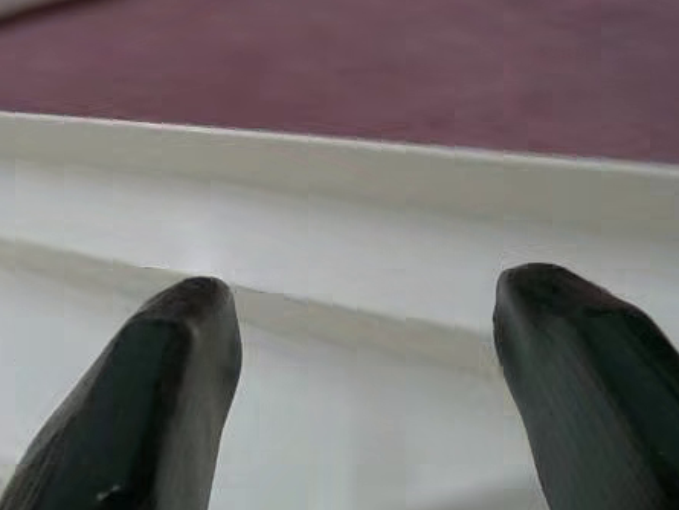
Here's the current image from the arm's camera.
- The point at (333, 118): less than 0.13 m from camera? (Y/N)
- N
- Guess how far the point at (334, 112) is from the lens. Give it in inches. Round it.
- 10 in.
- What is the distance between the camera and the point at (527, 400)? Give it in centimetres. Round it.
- Its depth is about 9 cm.
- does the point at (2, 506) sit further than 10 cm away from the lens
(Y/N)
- N
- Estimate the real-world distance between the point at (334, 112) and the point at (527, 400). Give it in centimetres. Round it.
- 20 cm
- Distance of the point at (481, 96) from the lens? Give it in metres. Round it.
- I'd estimate 0.25 m.
